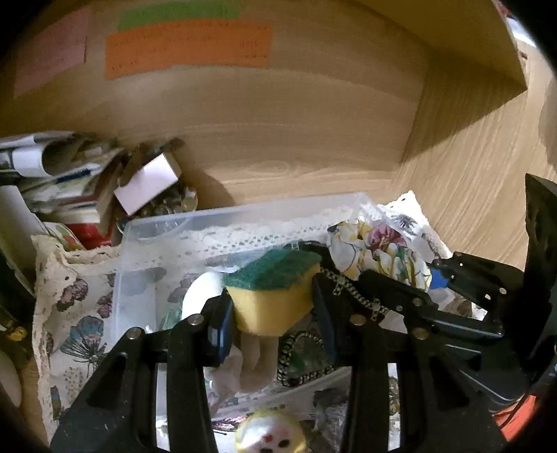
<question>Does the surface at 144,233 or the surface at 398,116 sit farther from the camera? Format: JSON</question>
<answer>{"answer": "surface at 398,116"}</answer>
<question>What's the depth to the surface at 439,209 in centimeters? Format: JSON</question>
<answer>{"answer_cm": 33.2}</answer>
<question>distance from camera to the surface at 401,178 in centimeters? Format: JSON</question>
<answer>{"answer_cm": 41.3}</answer>
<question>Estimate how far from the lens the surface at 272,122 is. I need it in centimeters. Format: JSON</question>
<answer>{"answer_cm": 27.6}</answer>
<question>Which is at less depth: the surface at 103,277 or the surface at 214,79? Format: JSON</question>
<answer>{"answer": "surface at 103,277"}</answer>
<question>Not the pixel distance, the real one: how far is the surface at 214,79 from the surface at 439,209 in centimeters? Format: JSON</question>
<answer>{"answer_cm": 43.9}</answer>
